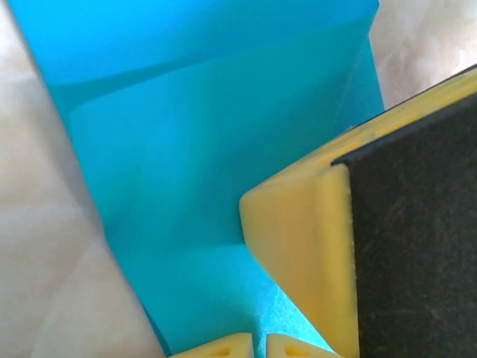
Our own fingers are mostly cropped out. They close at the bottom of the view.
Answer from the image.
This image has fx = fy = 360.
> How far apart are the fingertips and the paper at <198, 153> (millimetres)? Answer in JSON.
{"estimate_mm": 53}
